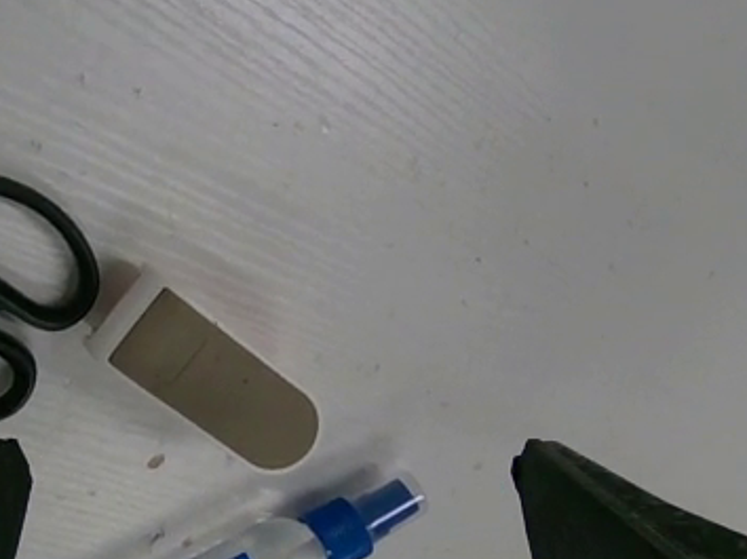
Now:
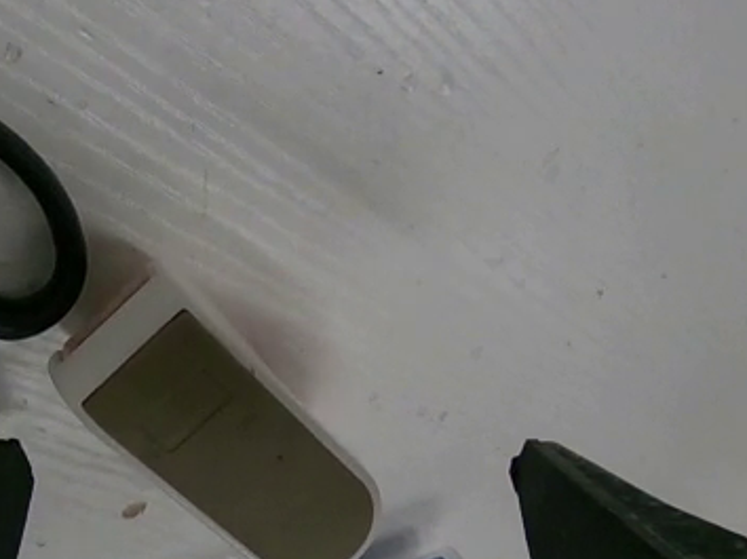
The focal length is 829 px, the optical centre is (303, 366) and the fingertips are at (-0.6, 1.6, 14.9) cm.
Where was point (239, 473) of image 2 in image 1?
[219, 396]
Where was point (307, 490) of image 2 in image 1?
[268, 404]
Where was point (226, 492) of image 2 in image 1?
[212, 411]
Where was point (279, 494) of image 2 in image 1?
[249, 409]
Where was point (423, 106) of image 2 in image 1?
[310, 142]
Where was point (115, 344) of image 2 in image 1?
[124, 319]
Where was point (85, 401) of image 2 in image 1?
[110, 358]
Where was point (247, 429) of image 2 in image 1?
[219, 362]
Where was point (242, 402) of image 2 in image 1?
[213, 344]
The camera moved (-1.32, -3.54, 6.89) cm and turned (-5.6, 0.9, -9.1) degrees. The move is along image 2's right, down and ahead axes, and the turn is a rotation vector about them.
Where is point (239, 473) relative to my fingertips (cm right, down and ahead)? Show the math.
In image 1: (219, 396)
Lens distortion: small
Corrected for the turn = (219, 396) rotated by (5.6, -0.9, 9.1) degrees = (208, 300)
Parallax in y = 300 - 473 = -173 px
Pixels from centre = 300 - 366 = -66 px
Depth = (focal length * move down - pixels from centre * move ahead) / parallax = (829 * (-3.54) - (-66) * 6.89) / (-173) = (-2934.66 - (-454.74)) / (-173) = -2479.92 / (-173) = 14.3 cm
Right of the camera = (x - centre x) * depth / focal length = (239 - 303) * 14.3 / 829 = -1.1 cm
Down from the camera = (y - centre y) * depth / focal length = (473 - 366) * 14.3 / 829 = 1.8 cm
Offset = (right, down, depth) - fingertips = (-1.1, 1.8, 14.3) - (-0.6, 1.6, 14.9) = (-0.5, 0.2, -0.6) cm
Between the fingers? yes
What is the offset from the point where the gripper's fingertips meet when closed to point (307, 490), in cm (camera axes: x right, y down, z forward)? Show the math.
In image 1: (268, 404)
Lens distortion: small
Corrected for the turn = (268, 404) rotated by (5.6, -0.9, 9.1) degrees = (256, 316)
Parallax in y = 316 - 490 = -174 px
Pixels from centre = 316 - 366 = -50 px
Depth = (focal length * move down - pixels from centre * move ahead) / parallax = (829 * (-3.54) - (-50) * 6.89) / (-174) = (-2934.66 - (-344.5)) / (-174) = -2590.16 / (-174) = 14.9 cm
Right of the camera = (x - centre x) * depth / focal length = (307 - 303) * 14.9 / 829 = 0.1 cm
Down from the camera = (y - centre y) * depth / focal length = (490 - 366) * 14.9 / 829 = 2.2 cm
Offset = (right, down, depth) - fingertips = (0.1, 2.2, 14.9) - (-0.6, 1.6, 14.9) = (0.7, 0.6, 0.0) cm
Between the fingers? yes
